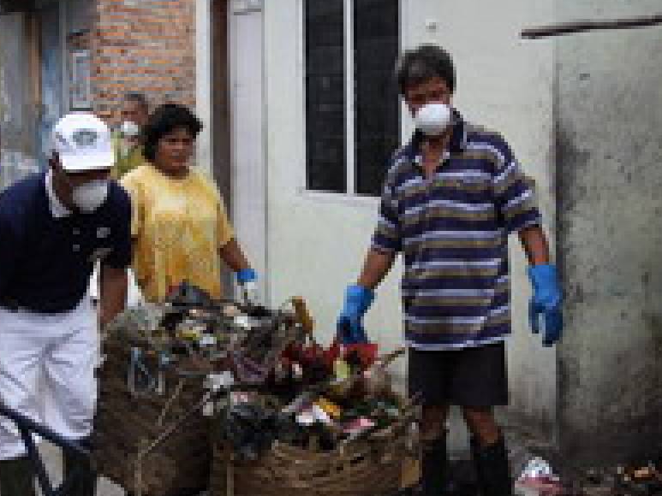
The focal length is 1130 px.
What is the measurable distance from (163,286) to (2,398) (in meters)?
1.03

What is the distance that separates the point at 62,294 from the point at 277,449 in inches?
56.1

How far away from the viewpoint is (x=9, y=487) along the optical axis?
4.55 m

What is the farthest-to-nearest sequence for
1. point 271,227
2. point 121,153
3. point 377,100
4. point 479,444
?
point 121,153 > point 271,227 > point 377,100 > point 479,444

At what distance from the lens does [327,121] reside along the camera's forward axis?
748 centimetres

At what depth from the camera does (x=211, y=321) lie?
424 centimetres

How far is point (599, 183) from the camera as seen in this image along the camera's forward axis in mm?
5291

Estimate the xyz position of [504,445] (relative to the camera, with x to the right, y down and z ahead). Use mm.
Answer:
(719, 817, 4676)

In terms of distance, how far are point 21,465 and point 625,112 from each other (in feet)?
10.3

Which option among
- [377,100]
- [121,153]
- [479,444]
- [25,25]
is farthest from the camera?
[25,25]

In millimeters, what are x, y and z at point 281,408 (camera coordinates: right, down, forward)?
(-163, 527, 3700)

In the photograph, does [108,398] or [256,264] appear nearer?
[108,398]

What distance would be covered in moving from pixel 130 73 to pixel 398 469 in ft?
28.5

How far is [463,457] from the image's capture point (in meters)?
5.24

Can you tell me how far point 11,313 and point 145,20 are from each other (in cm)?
789

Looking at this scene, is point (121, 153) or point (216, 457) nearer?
point (216, 457)

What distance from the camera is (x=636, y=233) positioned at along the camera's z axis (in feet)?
17.8

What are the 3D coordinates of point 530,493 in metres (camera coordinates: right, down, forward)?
(0.90, 1.11, 5.10)

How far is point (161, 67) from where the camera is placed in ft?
39.4

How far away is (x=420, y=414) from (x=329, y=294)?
341 centimetres

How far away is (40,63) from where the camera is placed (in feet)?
47.7

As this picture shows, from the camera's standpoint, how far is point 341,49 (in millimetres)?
7255
